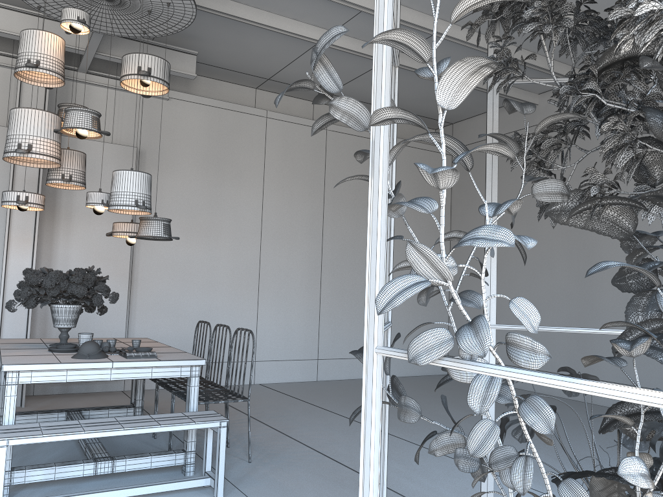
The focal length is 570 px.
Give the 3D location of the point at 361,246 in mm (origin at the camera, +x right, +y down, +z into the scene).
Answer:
(468, -35, 8933)

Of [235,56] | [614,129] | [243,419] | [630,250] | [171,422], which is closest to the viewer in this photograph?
[614,129]

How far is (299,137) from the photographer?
27.8 ft

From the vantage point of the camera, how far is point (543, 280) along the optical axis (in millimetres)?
8145

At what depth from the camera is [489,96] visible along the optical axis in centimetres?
259

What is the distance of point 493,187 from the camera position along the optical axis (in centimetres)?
255

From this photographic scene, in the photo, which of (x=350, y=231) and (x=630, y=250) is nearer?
(x=630, y=250)

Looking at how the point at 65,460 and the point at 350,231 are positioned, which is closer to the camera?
the point at 65,460

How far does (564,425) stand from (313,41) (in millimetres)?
5043

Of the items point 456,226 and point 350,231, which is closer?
point 350,231

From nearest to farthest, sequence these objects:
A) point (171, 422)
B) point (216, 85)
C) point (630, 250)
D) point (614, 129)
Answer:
point (614, 129) < point (630, 250) < point (171, 422) < point (216, 85)

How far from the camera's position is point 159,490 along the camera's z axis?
11.3 feet

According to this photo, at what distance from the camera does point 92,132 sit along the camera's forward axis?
4.45 m

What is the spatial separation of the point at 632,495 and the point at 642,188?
1006 millimetres

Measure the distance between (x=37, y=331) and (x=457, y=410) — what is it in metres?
4.84

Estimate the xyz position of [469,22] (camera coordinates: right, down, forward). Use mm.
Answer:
(608, -993, 2527)

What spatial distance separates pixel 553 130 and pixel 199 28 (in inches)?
213

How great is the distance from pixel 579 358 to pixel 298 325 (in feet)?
12.6

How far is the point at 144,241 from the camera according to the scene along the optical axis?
7.26 metres

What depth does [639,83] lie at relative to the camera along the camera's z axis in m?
2.09

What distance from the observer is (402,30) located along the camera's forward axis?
1127 mm

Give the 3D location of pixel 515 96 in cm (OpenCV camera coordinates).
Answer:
(262, -218, 820)

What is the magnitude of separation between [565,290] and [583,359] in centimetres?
665
